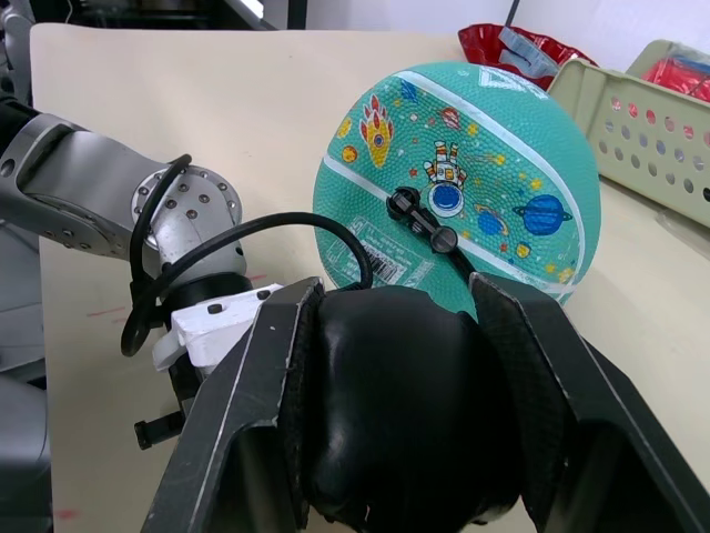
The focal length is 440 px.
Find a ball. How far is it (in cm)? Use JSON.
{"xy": [466, 166], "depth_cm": 21.8}
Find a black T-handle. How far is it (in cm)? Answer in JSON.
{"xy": [399, 411], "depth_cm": 6.9}
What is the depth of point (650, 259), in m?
0.394
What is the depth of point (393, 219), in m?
0.242
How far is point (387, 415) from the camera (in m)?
0.068
